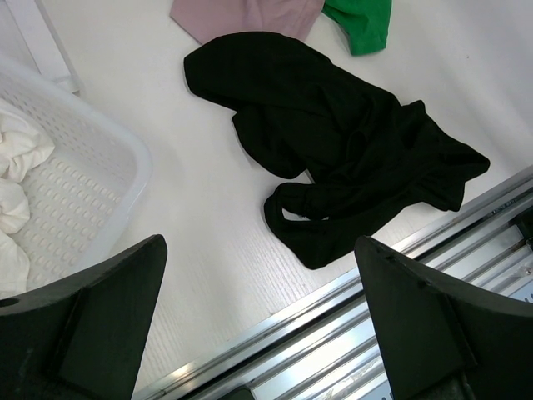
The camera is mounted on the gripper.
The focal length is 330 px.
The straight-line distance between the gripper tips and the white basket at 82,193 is 30 cm.
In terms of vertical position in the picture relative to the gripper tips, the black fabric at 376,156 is further up.
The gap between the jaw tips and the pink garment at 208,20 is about 40 cm.
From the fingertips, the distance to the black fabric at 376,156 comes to 27 cm.
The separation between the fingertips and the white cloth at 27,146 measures 33 cm.
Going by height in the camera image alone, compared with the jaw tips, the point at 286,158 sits higher.
